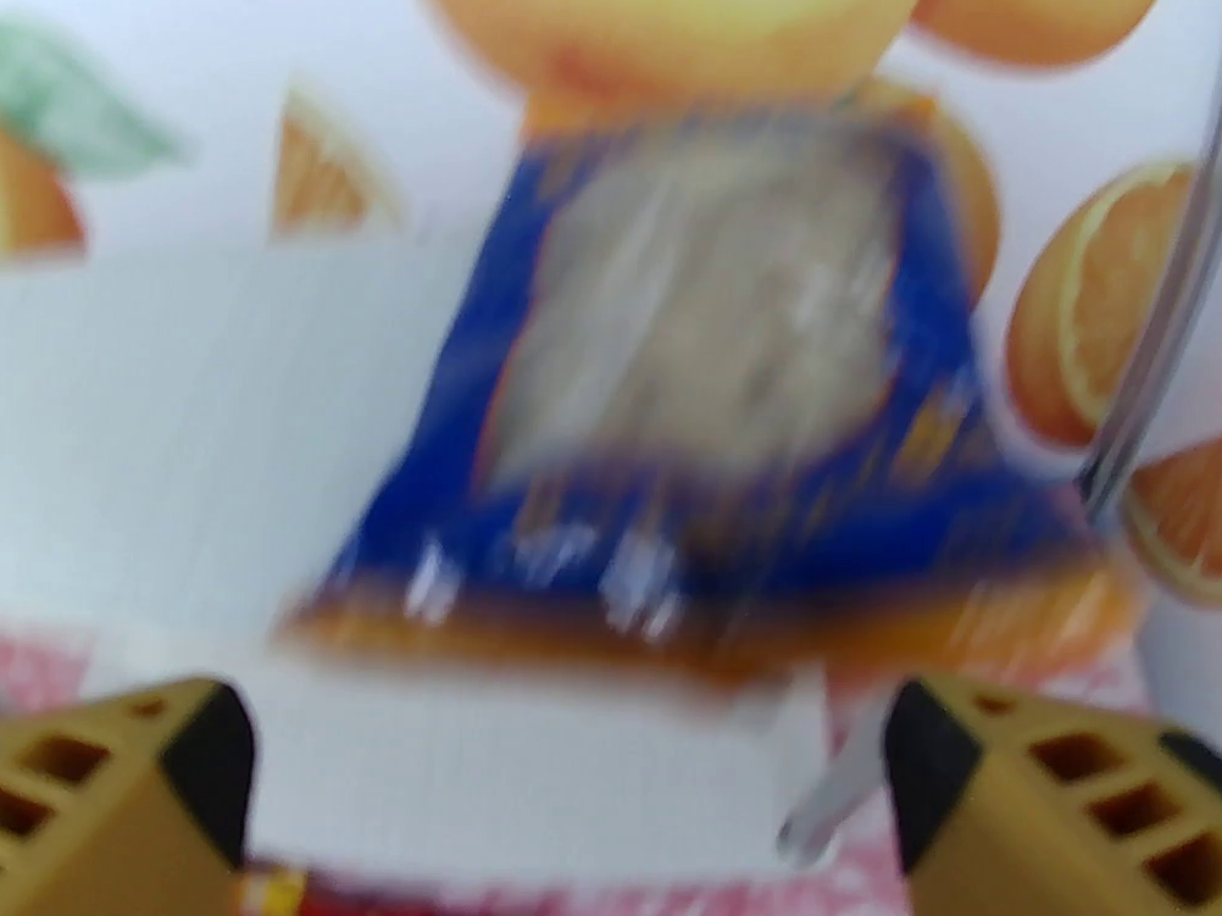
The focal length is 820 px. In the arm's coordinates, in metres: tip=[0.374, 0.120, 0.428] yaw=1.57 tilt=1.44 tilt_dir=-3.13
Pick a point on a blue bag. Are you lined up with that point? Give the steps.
Blue bag: at (716, 411)
Going straight down, the gripper lands at: (610, 904)
Offset right in the picture ≈ 0.028 m
Offset up in the picture ≈ 0.094 m
Picture right, in the arm's axes = (cos(yaw), sin(yaw)) = (cos(1.57), sin(1.57)) = (0.001, 1.000)
Picture up, in the arm's axes = (-sin(yaw), cos(yaw)) = (-1.000, 0.001)
Move = offset right × picture right + offset up × picture up = 0.028 × (0.001, 1.000) + 0.094 × (-1.000, 0.001) = (-0.094, 0.028) m
New position = tip + move = (0.374, 0.120) + (-0.094, 0.028) = (0.280, 0.148) m
Length of the move = √((-0.094)² + 0.028²) = 0.098 m
Lined up (within 0.02 m)? 0.098 ≥ 0.02, so no
